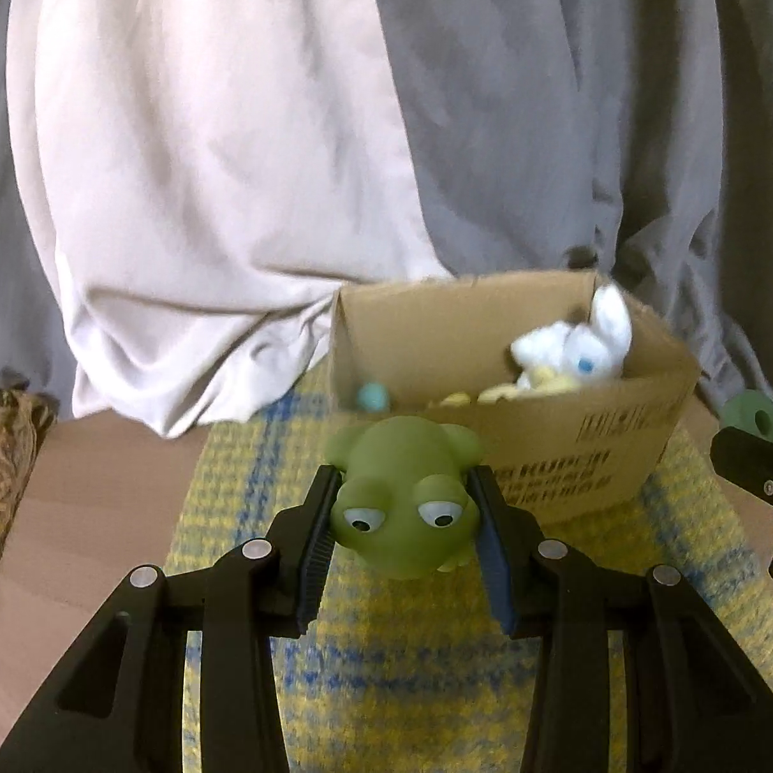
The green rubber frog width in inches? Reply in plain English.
Approximately 1.2 inches.
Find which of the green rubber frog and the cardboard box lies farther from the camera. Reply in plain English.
The cardboard box lies farther out.
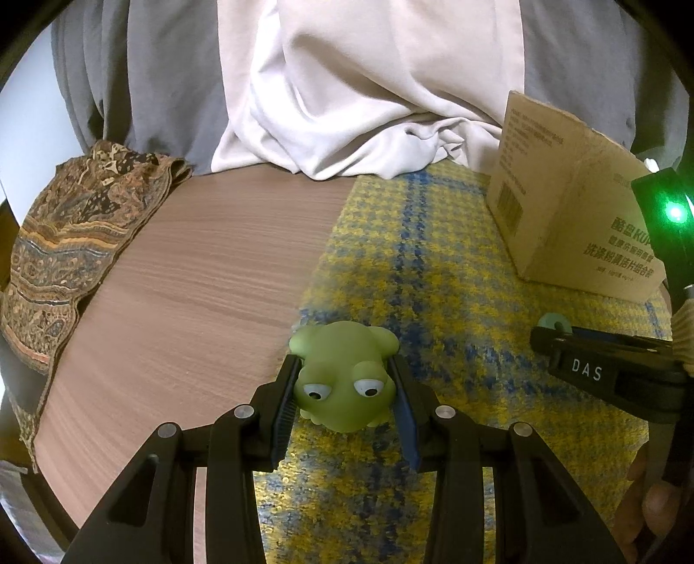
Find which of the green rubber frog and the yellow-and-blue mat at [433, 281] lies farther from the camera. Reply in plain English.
The yellow-and-blue mat lies farther out.
